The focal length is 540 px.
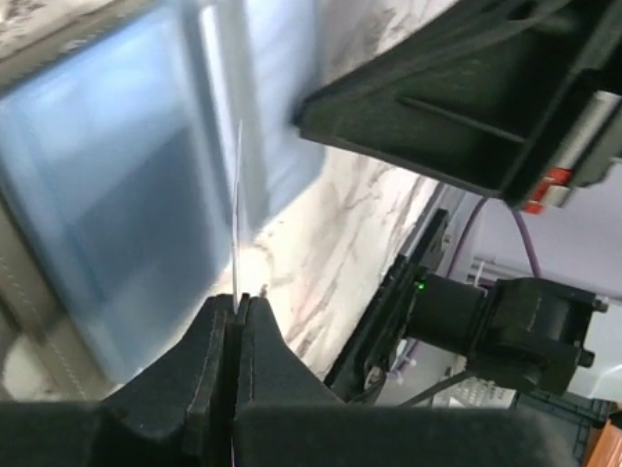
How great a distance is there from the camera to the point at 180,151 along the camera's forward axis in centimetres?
15.6

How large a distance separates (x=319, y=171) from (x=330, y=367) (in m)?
0.193

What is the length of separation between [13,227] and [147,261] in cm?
4.5

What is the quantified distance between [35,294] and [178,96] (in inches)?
2.56

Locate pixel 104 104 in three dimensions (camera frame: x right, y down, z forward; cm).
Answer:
(-4.9, -3.1, 12.7)

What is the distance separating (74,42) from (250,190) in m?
0.085

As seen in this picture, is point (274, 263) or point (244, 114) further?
point (274, 263)

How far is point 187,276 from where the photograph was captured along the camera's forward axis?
0.583 ft

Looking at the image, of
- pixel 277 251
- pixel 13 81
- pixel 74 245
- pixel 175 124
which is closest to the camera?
pixel 13 81

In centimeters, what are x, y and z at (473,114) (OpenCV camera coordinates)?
(5.9, -4.3, 20.4)

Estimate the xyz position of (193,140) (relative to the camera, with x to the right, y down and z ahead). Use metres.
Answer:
(-0.035, -0.028, 0.160)

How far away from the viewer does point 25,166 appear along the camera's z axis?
0.111 m

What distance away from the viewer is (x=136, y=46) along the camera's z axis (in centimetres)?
13.1

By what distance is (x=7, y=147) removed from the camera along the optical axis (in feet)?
0.348

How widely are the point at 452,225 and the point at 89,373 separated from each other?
50.7 centimetres

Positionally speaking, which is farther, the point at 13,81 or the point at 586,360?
the point at 586,360

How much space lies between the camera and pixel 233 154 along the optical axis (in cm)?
17.9

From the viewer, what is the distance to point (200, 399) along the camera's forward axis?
0.077 metres

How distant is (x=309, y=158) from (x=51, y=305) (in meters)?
0.122

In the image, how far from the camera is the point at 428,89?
19.7 centimetres

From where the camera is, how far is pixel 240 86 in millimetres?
170

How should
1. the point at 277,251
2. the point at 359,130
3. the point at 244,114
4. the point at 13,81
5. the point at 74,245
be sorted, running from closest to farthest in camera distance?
the point at 13,81
the point at 74,245
the point at 244,114
the point at 359,130
the point at 277,251

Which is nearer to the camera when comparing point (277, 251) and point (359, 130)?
point (359, 130)
